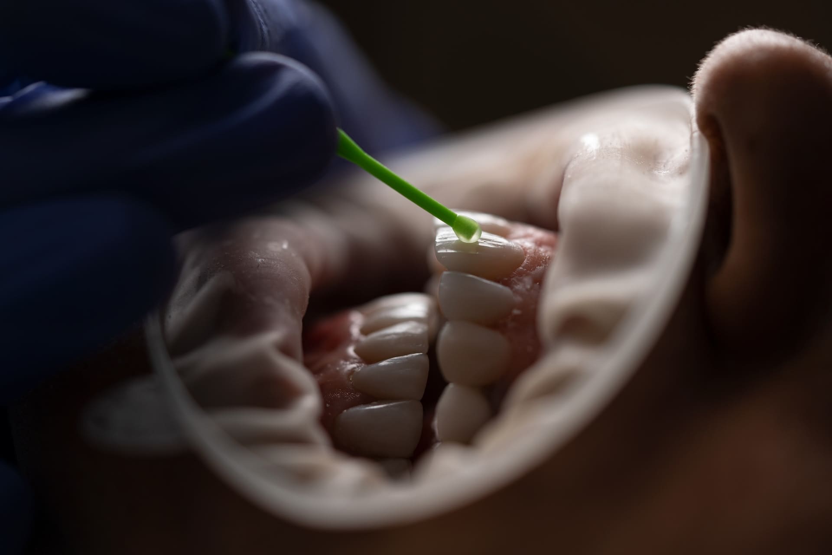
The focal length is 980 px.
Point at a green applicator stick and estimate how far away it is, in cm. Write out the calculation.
Position in the image: (407, 190)
Endpoints: (338, 141), (478, 237)
Span in pixels = sqrt((478 - 338)^2 + (237 - 141)^2) = 170 px
Real span ≈ 2.1 cm
Depth = focal length * real span / span in pixels = 980 * 2.1 / 170 = 12.1 cm
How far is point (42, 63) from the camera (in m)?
0.112
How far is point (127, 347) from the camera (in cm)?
11.9
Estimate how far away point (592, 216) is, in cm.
10.6
